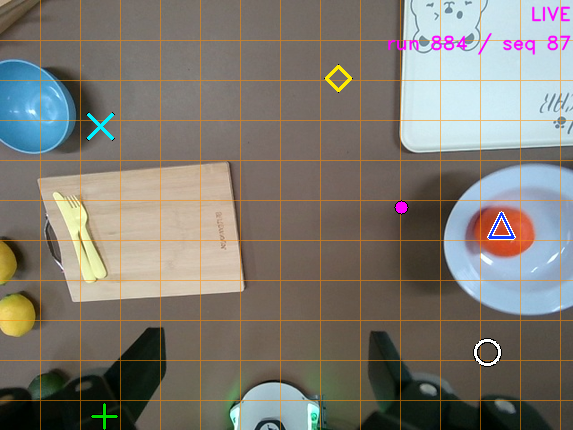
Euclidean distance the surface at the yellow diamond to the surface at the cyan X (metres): 0.401
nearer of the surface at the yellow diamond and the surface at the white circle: surface at the yellow diamond
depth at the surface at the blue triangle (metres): 0.564
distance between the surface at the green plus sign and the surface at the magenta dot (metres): 0.586
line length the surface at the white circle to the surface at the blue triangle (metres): 0.294
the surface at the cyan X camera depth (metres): 0.576
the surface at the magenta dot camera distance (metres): 0.613
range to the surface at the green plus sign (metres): 0.086
